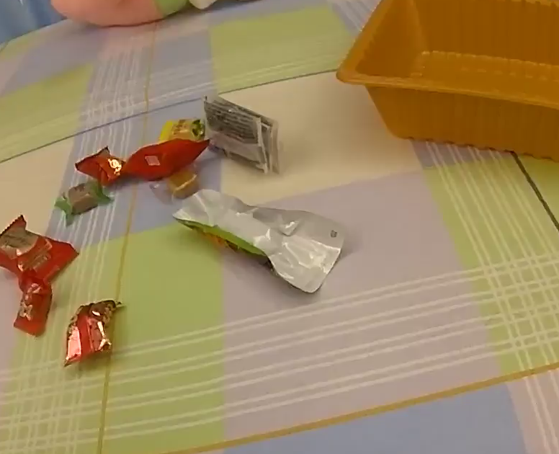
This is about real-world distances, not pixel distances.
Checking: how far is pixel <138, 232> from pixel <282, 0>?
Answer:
42.6 centimetres
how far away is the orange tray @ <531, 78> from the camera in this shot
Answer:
45.5 centimetres
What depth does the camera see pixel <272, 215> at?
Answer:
33.8 centimetres
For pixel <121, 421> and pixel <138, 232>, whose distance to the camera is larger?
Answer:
pixel <138, 232>
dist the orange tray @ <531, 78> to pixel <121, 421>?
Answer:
44.3 centimetres
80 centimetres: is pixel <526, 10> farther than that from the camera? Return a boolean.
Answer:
false
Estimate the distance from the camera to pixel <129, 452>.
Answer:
26.3 centimetres
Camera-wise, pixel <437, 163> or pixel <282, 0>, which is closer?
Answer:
pixel <437, 163>
